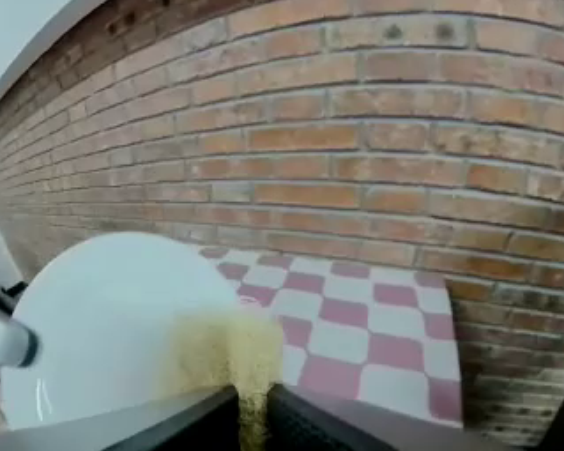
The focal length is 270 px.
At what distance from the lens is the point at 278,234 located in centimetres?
63.7

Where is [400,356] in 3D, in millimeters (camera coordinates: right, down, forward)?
(182, 191, 359)

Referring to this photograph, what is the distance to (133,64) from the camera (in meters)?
0.58

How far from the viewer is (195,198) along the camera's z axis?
68.4 centimetres

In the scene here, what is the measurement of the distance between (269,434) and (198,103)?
0.63m

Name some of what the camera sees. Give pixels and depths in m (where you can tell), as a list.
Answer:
- yellow sponge [243, 365]: 0.099 m
- plate [105, 326]

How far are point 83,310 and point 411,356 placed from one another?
0.41m

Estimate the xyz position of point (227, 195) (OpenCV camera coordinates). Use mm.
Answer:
(-133, -75, 643)

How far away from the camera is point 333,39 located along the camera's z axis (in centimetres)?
43.1

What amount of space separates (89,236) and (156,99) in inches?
28.88

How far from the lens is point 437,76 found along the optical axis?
39.8 cm

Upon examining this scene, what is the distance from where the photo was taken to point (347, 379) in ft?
1.09

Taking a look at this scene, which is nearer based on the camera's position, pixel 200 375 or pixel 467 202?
pixel 200 375

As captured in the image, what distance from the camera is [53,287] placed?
0.371ft

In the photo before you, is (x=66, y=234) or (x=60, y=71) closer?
(x=60, y=71)

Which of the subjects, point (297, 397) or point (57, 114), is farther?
point (57, 114)

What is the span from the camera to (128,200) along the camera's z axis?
0.79 meters

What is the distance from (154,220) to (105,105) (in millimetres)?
382
